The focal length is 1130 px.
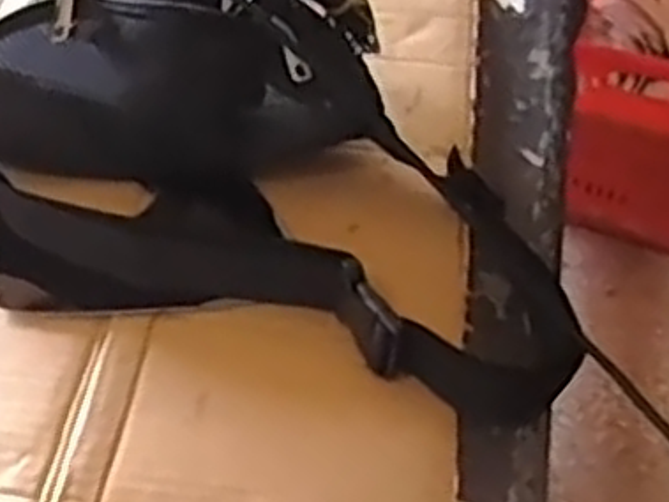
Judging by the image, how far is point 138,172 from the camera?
2.208ft

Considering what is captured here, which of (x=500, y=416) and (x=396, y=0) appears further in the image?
(x=396, y=0)

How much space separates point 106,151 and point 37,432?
19.5cm

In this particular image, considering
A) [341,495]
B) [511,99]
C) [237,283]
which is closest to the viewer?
[341,495]

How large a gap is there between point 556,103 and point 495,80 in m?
0.046

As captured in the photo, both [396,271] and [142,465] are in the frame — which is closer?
[142,465]

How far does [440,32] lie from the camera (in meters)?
0.823

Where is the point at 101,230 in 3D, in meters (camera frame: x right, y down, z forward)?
(-0.130, -0.011, 0.623)

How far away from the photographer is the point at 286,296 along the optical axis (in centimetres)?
61.4

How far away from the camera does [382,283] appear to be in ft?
2.124

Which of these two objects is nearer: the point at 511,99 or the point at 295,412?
the point at 295,412

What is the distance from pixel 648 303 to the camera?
175.6 cm

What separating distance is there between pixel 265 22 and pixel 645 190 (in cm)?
126.0

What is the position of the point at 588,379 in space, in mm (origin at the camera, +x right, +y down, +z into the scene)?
(358, 182, 1617)

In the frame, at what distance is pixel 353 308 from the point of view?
0.593 metres

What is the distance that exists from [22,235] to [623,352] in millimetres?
1189

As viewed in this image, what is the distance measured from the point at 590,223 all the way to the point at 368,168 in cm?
126.2

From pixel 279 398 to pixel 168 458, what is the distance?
2.59 inches

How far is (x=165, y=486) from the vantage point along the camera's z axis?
1.736 feet

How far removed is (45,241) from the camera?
63.8 cm

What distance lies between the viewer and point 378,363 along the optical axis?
1.888ft

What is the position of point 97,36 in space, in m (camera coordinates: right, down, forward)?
(-0.142, -0.128, 0.672)

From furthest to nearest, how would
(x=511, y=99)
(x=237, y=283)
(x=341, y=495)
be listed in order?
(x=511, y=99) → (x=237, y=283) → (x=341, y=495)
